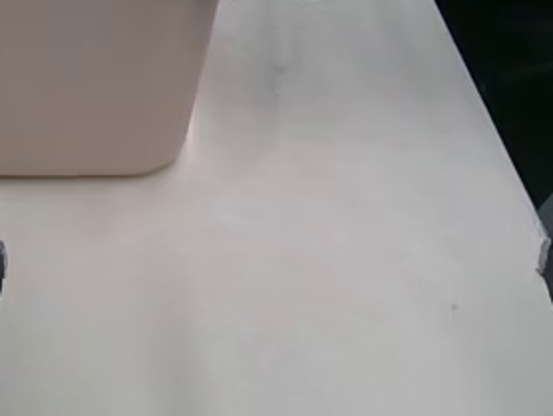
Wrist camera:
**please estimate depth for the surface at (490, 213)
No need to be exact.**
about 33 centimeters

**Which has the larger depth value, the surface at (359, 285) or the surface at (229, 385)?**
the surface at (359, 285)

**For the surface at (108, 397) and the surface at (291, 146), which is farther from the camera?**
the surface at (291, 146)

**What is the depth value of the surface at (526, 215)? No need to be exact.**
about 34 centimeters

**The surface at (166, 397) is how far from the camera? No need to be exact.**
about 25 centimeters

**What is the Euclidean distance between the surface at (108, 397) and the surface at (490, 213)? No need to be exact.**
about 18 centimeters

